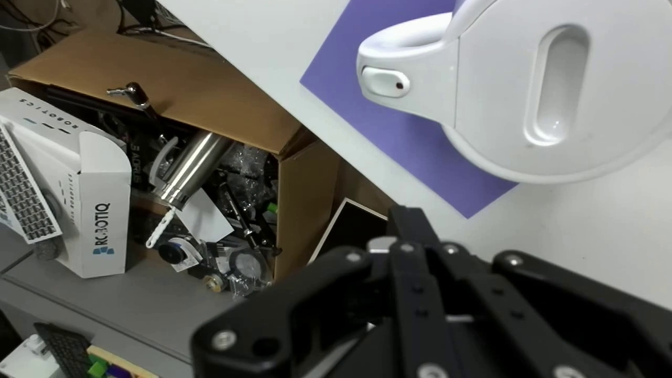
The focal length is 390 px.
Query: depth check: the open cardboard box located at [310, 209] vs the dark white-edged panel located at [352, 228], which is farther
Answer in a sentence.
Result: Checking the open cardboard box located at [310, 209] against the dark white-edged panel located at [352, 228], the farther from the camera turns out to be the dark white-edged panel.
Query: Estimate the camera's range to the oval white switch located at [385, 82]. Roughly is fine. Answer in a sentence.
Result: Seen from the camera, the oval white switch located at [385, 82] lies at a depth of 231 mm.
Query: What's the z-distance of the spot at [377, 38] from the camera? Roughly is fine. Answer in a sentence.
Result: The spot at [377, 38] has a depth from the camera of 278 mm.
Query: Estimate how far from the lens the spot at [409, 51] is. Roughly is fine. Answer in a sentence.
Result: From the viewpoint of this photo, the spot at [409, 51] is 217 mm away.
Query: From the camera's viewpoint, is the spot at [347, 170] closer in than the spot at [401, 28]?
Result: nope
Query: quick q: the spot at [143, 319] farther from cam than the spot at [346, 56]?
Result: yep
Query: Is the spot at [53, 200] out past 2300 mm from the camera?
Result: nope
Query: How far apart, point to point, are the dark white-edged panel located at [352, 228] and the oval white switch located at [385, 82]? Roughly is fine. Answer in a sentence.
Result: A straight line from the dark white-edged panel located at [352, 228] to the oval white switch located at [385, 82] would be 1043 mm long.
